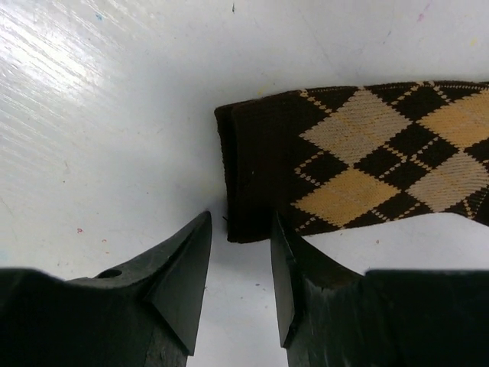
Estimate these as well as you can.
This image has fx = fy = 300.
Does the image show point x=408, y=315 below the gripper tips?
Yes
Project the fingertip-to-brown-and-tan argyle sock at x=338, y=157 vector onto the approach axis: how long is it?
Around 15mm
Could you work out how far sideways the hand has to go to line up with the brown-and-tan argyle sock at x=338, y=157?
Right by 45mm
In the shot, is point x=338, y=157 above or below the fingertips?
Above
